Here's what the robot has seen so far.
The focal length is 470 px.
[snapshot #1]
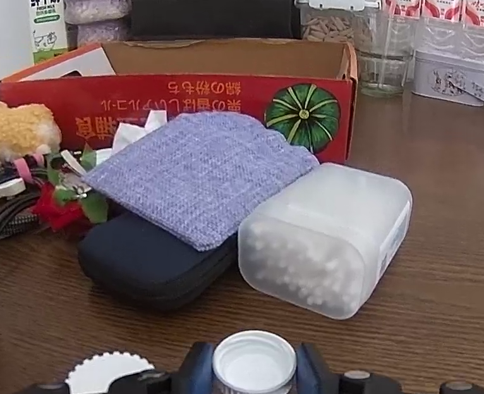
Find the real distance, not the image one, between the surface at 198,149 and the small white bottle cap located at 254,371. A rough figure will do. 17 cm
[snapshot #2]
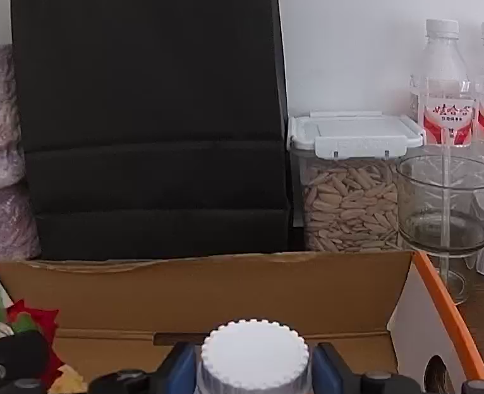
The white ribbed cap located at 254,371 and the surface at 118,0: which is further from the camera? The surface at 118,0
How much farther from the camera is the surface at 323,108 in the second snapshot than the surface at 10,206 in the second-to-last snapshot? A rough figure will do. 21 cm
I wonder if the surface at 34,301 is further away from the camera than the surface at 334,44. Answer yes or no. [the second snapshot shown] No
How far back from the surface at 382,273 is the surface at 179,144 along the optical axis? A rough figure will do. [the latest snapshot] 10 cm
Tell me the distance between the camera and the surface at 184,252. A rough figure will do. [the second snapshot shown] 44 cm
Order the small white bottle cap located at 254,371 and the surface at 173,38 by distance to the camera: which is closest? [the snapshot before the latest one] The small white bottle cap located at 254,371
